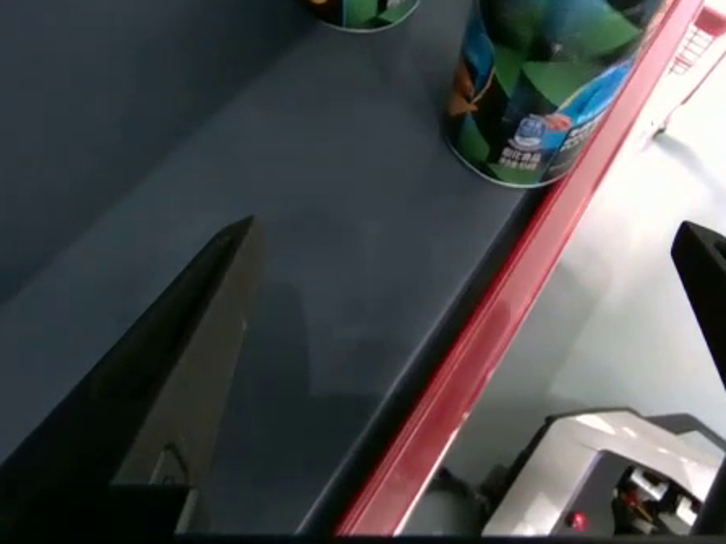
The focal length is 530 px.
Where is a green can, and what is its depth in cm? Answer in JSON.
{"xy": [564, 12], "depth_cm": 15.9}
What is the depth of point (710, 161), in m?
1.53
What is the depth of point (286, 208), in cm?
22.5
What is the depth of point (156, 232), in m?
0.21
